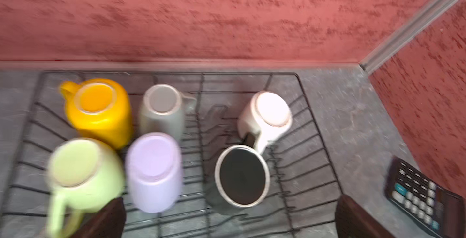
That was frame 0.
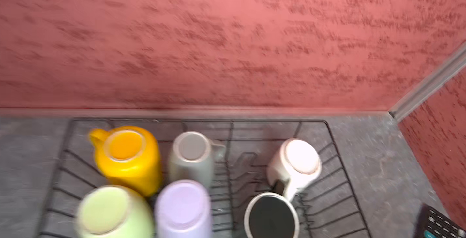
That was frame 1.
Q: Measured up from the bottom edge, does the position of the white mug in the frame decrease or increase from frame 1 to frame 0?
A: increase
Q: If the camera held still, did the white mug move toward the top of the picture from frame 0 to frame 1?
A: no
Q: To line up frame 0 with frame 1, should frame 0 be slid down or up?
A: down
